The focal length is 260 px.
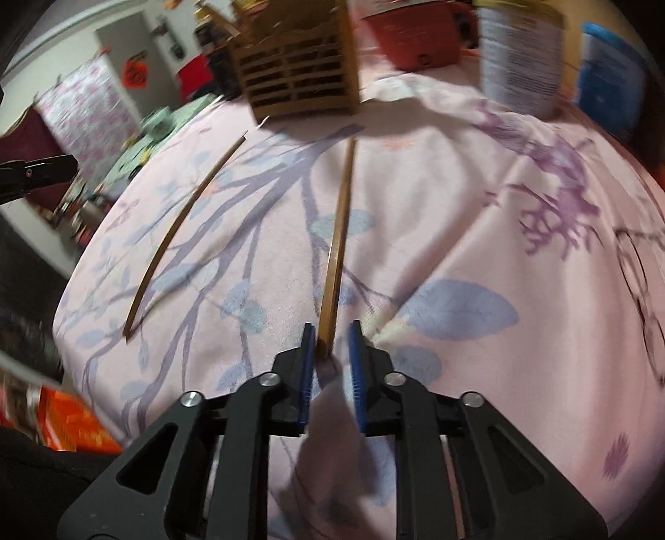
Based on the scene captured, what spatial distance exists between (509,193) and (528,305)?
0.301 ft

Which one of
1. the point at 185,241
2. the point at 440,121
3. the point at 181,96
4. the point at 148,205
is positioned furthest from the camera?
the point at 181,96

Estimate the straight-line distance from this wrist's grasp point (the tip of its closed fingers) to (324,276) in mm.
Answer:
39

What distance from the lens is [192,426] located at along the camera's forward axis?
52mm

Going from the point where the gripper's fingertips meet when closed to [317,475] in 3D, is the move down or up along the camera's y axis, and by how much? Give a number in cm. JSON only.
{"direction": "down", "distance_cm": 5.8}

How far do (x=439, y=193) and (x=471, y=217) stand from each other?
3.0 cm

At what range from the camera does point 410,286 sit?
0.446 ft

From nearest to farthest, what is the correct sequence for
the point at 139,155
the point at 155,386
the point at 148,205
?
the point at 155,386 → the point at 148,205 → the point at 139,155

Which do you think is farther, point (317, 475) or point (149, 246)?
point (149, 246)

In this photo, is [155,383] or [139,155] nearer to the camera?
[155,383]

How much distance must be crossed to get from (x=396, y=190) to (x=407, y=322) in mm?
101

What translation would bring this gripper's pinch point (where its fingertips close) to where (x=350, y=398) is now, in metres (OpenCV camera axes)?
(0.007, 0.025, -0.021)

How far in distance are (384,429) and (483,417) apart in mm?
30

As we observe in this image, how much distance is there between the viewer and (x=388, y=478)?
8.0 cm

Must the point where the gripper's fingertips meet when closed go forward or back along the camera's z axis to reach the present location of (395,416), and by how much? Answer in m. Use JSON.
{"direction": "back", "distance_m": 0.063}

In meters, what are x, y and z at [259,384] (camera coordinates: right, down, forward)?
(-0.023, 0.038, 0.073)

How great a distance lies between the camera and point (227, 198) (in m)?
0.23

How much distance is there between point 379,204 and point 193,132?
0.43m

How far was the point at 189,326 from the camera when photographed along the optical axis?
154mm

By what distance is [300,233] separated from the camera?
177 millimetres

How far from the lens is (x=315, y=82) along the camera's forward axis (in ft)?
0.80

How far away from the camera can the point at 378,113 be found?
0.26 meters

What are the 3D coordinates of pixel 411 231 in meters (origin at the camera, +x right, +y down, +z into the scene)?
(0.050, -0.022, 0.156)

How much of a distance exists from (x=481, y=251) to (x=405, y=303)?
59mm

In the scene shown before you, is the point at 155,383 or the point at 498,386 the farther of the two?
the point at 155,383

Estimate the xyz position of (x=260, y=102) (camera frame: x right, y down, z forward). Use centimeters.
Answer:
(-9.5, -21.4, 27.7)

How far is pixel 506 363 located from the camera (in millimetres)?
98
